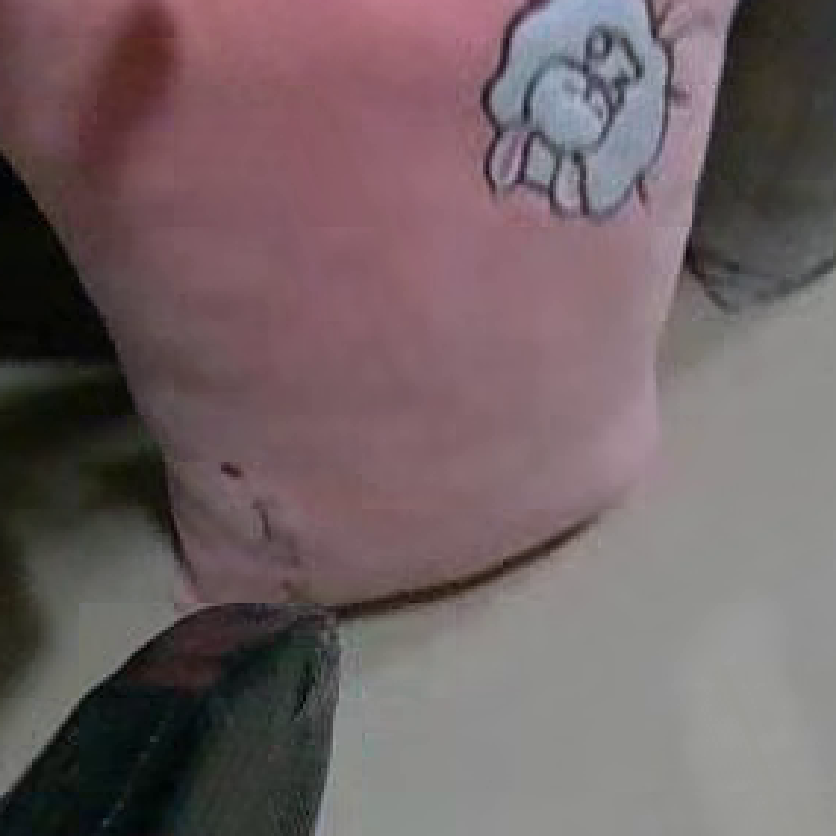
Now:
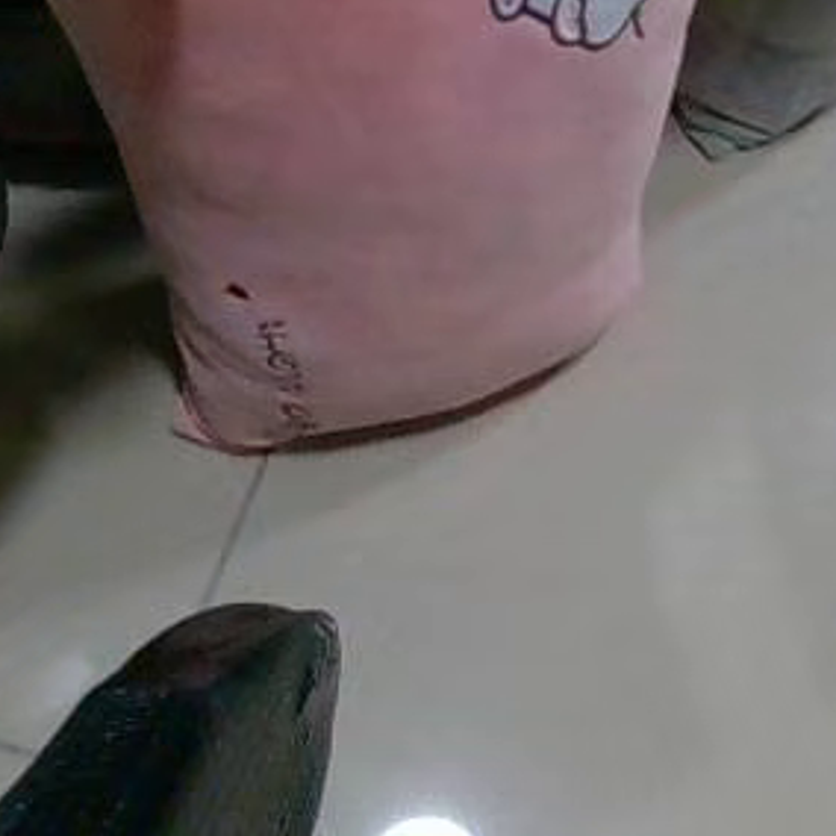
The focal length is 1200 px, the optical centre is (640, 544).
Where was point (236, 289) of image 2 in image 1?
[230, 468]
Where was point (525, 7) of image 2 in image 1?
[521, 179]
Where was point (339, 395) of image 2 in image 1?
[342, 570]
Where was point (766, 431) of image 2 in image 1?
[795, 587]
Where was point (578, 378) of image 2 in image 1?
[595, 542]
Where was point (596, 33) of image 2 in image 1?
[598, 202]
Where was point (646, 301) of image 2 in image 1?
[665, 456]
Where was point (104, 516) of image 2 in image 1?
hidden
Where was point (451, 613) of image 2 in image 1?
[463, 794]
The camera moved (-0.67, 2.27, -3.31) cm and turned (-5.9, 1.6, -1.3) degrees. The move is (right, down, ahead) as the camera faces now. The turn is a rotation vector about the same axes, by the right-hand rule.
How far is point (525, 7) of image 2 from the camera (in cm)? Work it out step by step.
Same point in image 1: (521, 179)
Lens distortion: small
With the camera's turn undone = (521, 179) rotated by (5.9, -1.6, 1.3) degrees = (492, 35)
Disparity in x = 492 - 525 = -33 px
Pixels from centre = 492 - 640 = -148 px
Depth = (focal length * move right - pixels from centre * move ahead) / disparity = (1200 * (-0.67) - (-148) * (-3.31)) / (-33) = (-804 - 489.88) / (-33) = -1293.88 / (-33) = 39.2 cm
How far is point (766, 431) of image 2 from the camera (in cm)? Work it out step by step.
Same point in image 1: (795, 587)
Lens distortion: small
With the camera's turn undone = (795, 587) rotated by (5.9, -1.6, 1.3) degrees = (762, 466)
Disparity in y = 466 - 431 = 35 px
Pixels from centre = 466 - 544 = -78 px
Depth = (focal length * move down - pixels from centre * move ahead) / disparity = (1200 * 2.27 - (-78) * (-3.31)) / 35 = (2724 - 258.18) / 35 = 2465.82 / 35 = 70.5 cm
